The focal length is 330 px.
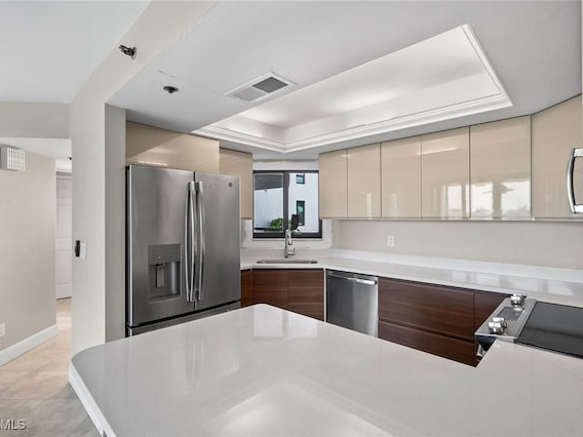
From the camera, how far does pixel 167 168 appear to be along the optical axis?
102 inches

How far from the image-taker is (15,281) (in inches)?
124

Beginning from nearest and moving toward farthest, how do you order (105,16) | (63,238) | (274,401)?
(274,401) < (105,16) < (63,238)

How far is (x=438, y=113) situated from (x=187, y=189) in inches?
77.6

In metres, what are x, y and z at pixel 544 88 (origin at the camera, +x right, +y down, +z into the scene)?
(1.45, -0.75, 1.96)

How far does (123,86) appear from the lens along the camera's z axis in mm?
1861

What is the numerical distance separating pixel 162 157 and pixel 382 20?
200 centimetres

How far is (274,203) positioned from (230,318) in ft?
9.15

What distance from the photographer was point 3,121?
2.69 m

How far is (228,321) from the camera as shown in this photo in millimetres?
1422

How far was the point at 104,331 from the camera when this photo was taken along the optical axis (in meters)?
2.12

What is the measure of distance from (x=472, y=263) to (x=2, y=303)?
427 centimetres

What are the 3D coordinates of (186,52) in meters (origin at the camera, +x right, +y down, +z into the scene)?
(-0.48, -0.75, 1.50)

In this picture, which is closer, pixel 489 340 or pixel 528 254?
pixel 489 340

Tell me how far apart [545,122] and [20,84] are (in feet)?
12.2

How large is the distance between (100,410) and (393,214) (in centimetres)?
284

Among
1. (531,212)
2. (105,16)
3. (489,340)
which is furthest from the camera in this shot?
(531,212)

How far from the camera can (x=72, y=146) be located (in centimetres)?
266

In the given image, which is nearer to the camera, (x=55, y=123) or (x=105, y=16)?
(x=105, y=16)

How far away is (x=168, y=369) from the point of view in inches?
38.3

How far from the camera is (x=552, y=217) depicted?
91.4 inches

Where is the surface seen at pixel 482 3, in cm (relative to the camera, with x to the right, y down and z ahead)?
(66, -75, 118)

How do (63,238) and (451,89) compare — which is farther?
(63,238)
